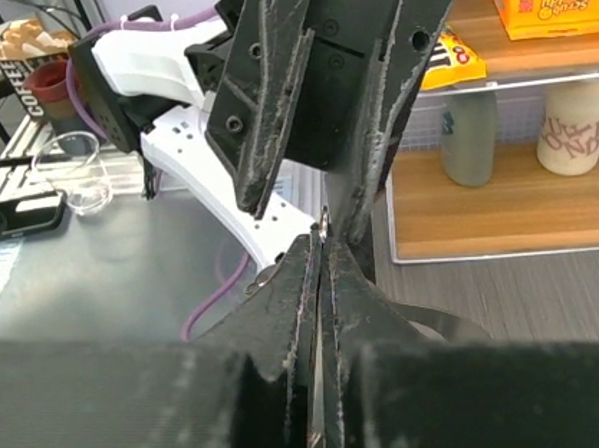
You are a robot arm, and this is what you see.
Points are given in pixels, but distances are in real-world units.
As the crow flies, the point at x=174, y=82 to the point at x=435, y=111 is 413 mm.
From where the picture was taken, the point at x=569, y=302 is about 602 mm away.
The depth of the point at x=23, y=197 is 846 mm.
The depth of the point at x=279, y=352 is 79 mm.
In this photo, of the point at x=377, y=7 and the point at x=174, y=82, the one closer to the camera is the point at x=377, y=7.
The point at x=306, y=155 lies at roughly 236 mm from the camera.
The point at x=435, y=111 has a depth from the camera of 734 mm.
